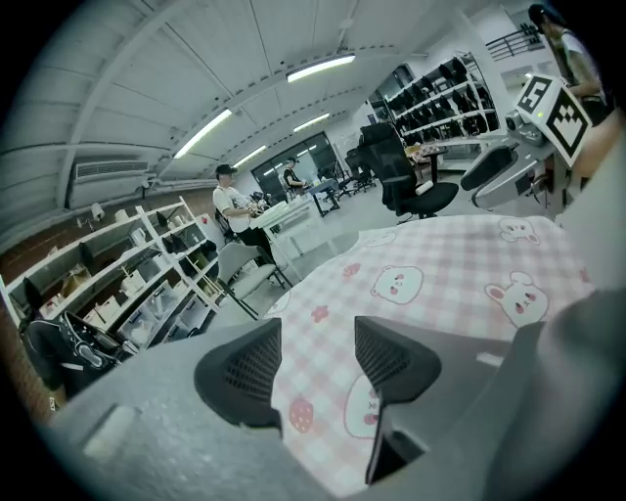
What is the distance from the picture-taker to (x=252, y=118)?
8.614 ft

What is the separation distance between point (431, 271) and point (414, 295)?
0.056 metres

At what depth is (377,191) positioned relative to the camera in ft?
11.453

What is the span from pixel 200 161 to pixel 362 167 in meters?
4.305

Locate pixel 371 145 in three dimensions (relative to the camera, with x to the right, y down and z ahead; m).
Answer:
(0.484, -0.900, 1.092)

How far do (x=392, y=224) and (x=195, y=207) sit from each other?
175.98 inches

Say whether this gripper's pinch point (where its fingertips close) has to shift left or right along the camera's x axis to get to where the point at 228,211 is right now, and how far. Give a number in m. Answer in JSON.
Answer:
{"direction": "left", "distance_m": 0.983}

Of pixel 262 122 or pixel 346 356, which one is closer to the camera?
pixel 346 356

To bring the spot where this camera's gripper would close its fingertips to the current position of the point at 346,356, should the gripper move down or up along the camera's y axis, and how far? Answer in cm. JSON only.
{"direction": "down", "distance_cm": 8.6}

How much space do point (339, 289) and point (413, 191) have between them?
1.435 meters

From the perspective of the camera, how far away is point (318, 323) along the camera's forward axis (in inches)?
9.05

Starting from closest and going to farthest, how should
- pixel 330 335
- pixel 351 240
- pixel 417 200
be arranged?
pixel 330 335 → pixel 417 200 → pixel 351 240

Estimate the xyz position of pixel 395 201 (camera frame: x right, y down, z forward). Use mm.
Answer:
(618, -365, 1032)

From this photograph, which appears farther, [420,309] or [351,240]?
[351,240]

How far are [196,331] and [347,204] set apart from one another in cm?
387.0

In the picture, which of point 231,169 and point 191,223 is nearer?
point 231,169

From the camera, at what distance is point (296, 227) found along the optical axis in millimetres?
1527

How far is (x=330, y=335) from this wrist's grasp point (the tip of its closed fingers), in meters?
0.120

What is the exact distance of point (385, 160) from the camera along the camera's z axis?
44.17 inches

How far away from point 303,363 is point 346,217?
9.209 feet

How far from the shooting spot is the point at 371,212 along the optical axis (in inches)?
98.28

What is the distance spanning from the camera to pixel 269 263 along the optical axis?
1.416 m

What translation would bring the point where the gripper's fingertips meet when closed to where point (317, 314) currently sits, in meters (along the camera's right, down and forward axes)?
(-0.005, 0.063, 0.136)

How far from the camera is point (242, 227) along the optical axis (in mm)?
1619

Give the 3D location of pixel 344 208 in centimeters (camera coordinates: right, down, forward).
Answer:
(68.5, -92.7, 336.6)

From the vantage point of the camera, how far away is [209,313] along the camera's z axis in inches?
81.89

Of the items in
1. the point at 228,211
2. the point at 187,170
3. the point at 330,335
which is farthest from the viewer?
the point at 187,170
